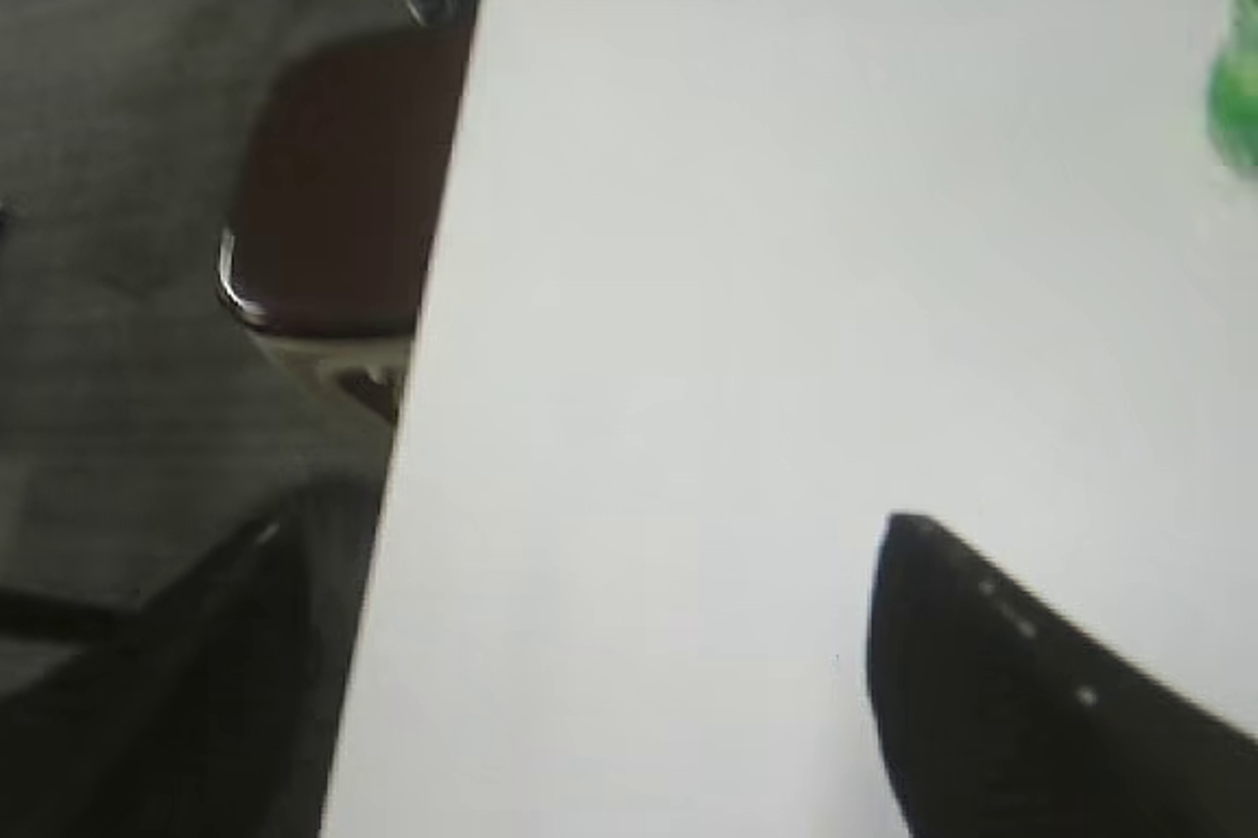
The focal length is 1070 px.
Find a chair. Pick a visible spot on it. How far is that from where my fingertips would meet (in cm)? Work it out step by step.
Where the fingertips would meet: at (586, 599), depth ≈ 12.0 cm
Chair: at (333, 210), depth ≈ 87.3 cm
Forward = object depth - fingertip depth = 87.3 - 12.0 = 75.3 cm
Right of the fingertips ≈ -19.2 cm
Down from the fingertips ≈ -11.3 cm
Distance = √(forward² + right² + down²) = √(75.3² + (-19.2)² + (-11.3)²) = 78.5 cm
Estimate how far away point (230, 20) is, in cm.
180.9
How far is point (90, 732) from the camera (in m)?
0.075
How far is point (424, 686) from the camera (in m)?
0.416
